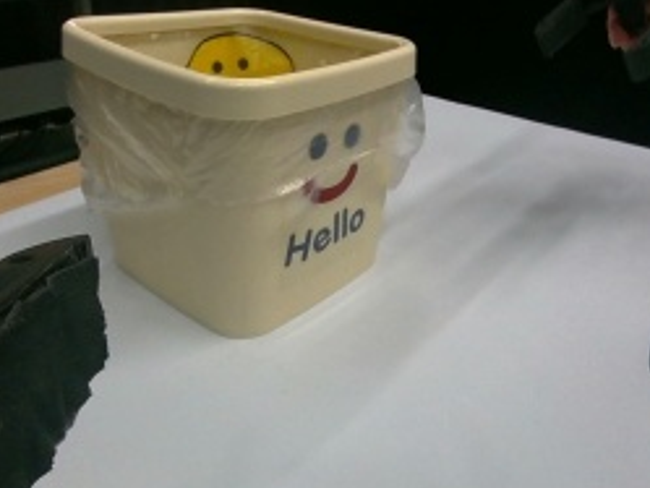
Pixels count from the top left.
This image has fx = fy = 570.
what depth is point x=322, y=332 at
Maybe 13.0 inches.

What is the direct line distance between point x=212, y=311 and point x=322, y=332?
The distance is about 2.5 inches.

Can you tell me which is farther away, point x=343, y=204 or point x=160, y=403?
point x=343, y=204

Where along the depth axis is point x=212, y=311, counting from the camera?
Around 12.5 inches.

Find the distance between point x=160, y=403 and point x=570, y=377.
Straight line: 8.5 inches.

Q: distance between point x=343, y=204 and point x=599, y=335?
They're about 6.8 inches apart.

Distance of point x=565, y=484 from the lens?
9.8 inches, roughly.

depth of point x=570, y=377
It's roughly 12.1 inches from the lens.

